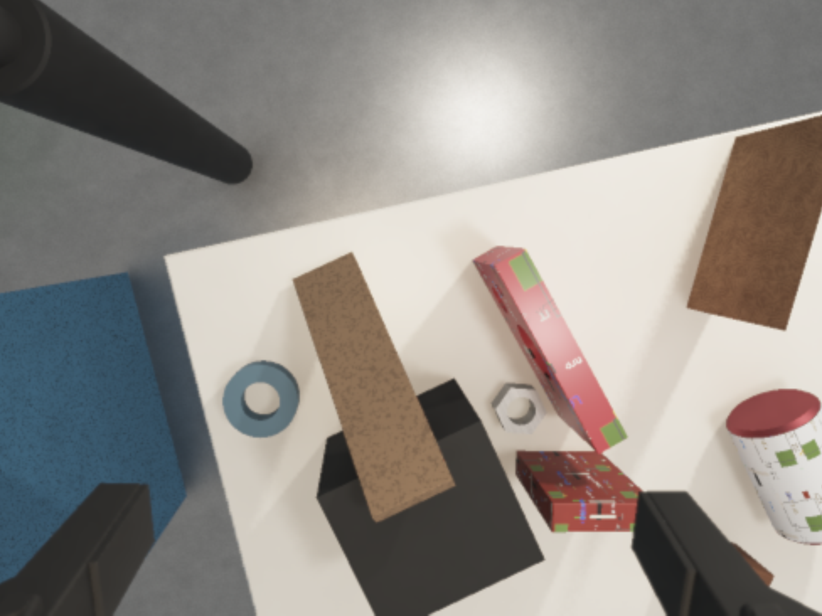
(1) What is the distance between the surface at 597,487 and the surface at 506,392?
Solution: approximately 104 mm
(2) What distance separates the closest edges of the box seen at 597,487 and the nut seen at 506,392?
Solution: approximately 21 mm
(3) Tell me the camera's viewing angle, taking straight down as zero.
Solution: approximately 8 deg
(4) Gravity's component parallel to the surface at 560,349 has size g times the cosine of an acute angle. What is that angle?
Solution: approximately 90 deg
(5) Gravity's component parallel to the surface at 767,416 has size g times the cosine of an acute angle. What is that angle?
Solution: approximately 0 deg
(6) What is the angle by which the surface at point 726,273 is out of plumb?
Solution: approximately 0 deg
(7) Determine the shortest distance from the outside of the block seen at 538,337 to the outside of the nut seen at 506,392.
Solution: approximately 8 mm
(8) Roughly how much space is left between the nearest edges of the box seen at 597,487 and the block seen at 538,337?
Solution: approximately 31 mm
